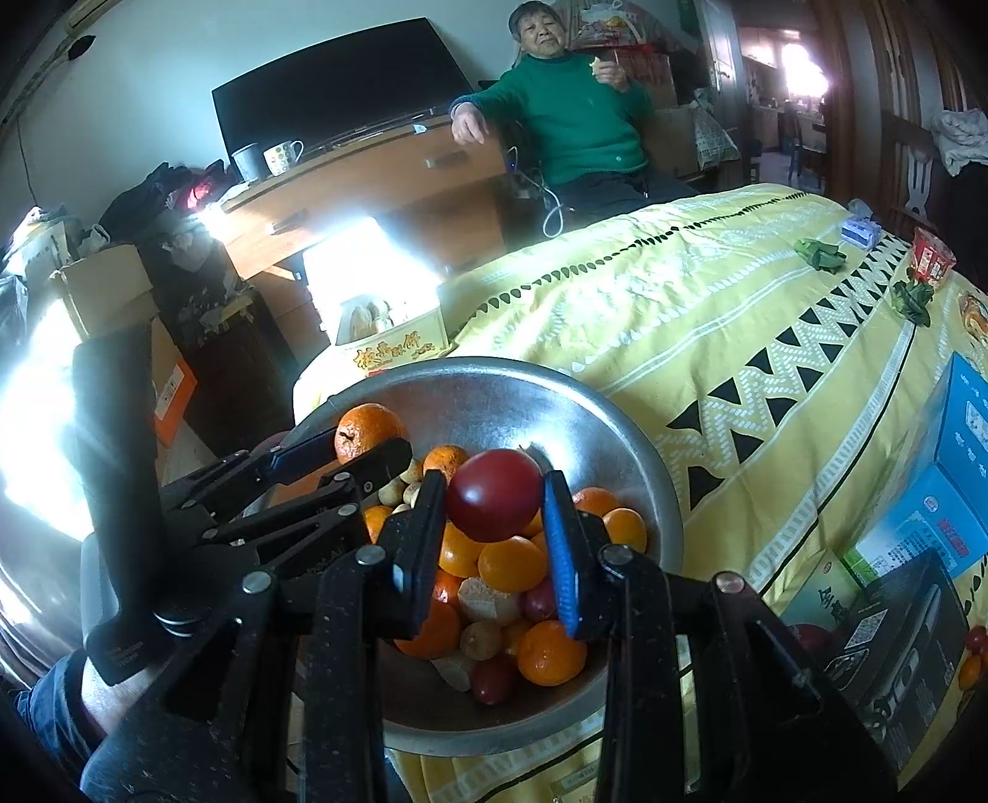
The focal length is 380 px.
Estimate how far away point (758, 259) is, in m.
0.484
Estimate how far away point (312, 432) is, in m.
0.272
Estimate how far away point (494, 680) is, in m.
0.163
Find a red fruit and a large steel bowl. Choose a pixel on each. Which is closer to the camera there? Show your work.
Red fruit: at (495, 491), depth ≈ 10.6 cm
Large steel bowl: at (475, 403), depth ≈ 31.4 cm
Comparison: 10.6 < 31.4
Closer to the camera: red fruit
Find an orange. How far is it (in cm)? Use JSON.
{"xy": [550, 659], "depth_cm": 15.4}
